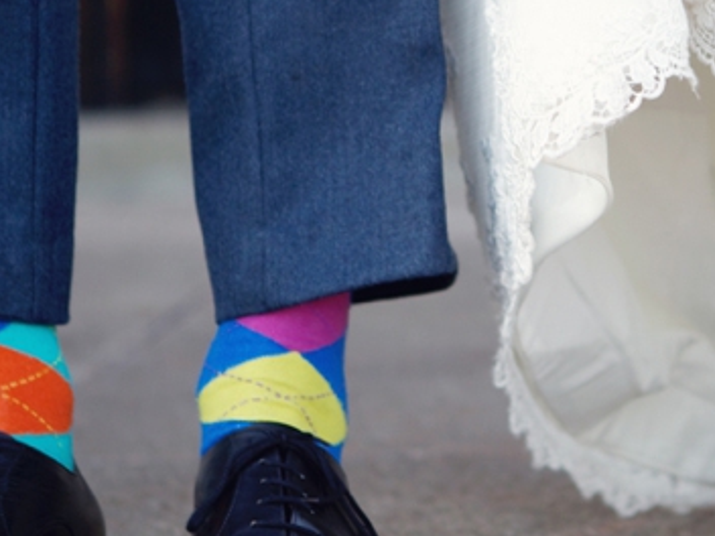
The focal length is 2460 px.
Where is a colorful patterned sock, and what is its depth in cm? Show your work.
Position in the image: (279, 374)
Endpoints: (198, 409), (346, 344)
Apparent size = √((346 - 198)² + (409 - 344)²) = 162 px
Real size ≈ 8.4 cm
Depth = focal length · real size / apparent size = 2460 · 8.4 / 162 = 127.6 cm
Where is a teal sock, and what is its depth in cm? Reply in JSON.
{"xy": [1, 380], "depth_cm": 126.5}
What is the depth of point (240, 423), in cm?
126.3
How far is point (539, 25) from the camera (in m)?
1.182
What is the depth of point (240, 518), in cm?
120.9
